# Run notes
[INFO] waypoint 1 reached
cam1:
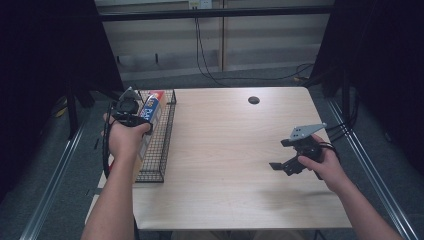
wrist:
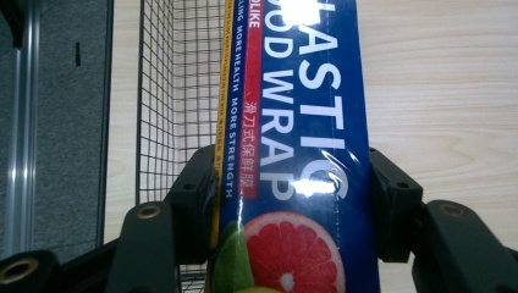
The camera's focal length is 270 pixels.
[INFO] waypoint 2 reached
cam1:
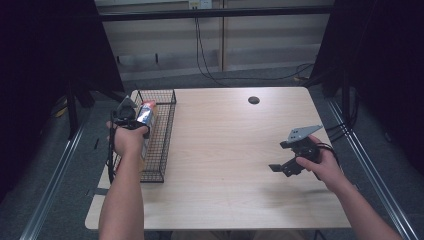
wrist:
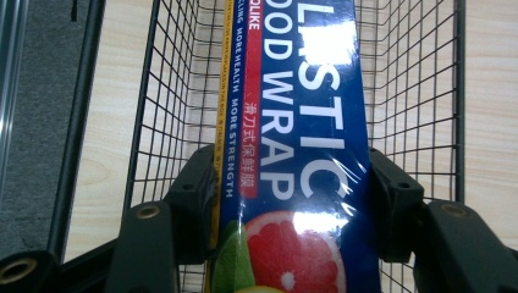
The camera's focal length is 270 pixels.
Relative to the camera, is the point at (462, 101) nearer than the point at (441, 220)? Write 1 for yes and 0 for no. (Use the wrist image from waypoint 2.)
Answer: 0
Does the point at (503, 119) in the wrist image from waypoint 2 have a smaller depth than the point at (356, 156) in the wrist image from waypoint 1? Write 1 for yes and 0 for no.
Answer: 0
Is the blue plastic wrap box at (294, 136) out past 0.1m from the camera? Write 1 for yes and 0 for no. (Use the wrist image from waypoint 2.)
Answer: 0
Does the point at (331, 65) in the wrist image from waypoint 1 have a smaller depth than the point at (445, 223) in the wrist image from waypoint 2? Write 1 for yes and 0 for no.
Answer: 0
